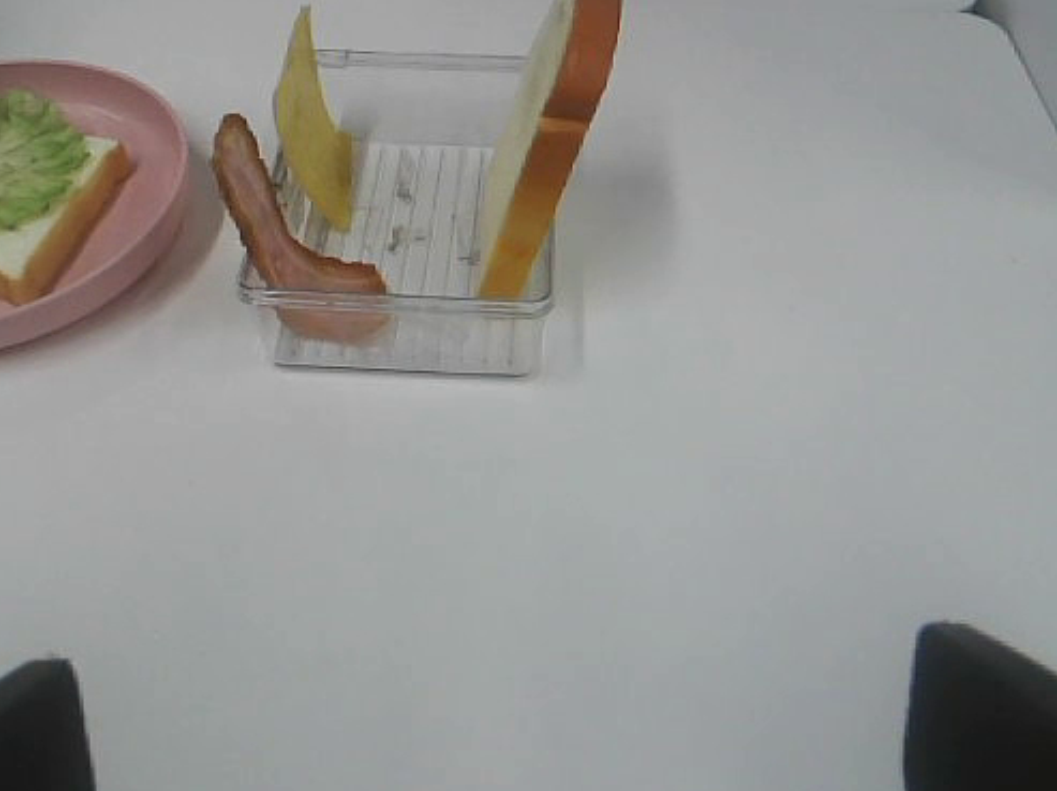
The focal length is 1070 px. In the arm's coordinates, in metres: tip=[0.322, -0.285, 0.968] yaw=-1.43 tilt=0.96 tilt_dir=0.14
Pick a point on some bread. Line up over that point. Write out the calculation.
Bread: at (569, 67)
Spot straight below the gripper: below the picture
Error right in the picture ~ 0.042 m
Error up in the picture ~ 0.309 m
Picture right, in the arm's axes = (cos(yaw), sin(yaw)) = (cos(-1.43), sin(-1.43)) = (0.140, -0.990)
Picture up, in the arm's axes = (-sin(yaw), cos(yaw)) = (0.990, 0.140)
Move = error right * picture right + error up * picture up = 0.042 * (0.140, -0.990) + 0.309 * (0.990, 0.140) = (0.312, 0.002) m
Goal = tip + move = (0.322, -0.285) + (0.312, 0.002) = (0.634, -0.283) m
Length of the move = sqrt(0.312**2 + 0.002**2) = 0.312 m
Lined up before the move (within 0.02 m)? 0.312 >= 0.02, so no
